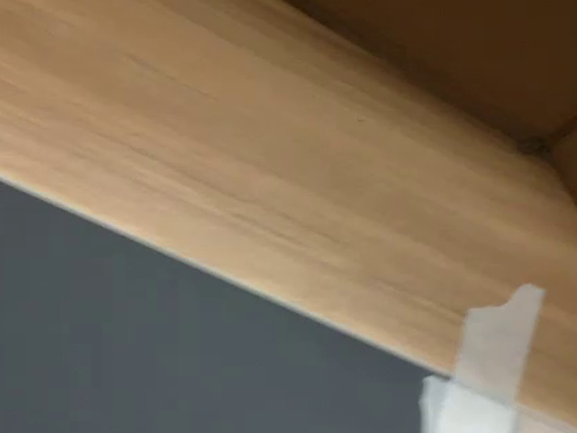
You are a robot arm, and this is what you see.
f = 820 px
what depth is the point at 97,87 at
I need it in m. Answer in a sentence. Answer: I'd estimate 0.332 m.
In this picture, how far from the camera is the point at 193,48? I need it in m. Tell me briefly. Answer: 0.350 m, roughly.
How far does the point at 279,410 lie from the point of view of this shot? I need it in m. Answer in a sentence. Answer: The camera is 0.308 m from the point at 279,410.
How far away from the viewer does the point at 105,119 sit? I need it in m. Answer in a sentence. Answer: The depth is 0.329 m.
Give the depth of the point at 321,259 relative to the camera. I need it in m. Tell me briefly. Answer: Maybe 0.334 m.
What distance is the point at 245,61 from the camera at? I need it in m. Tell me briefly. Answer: 0.354 m, roughly.
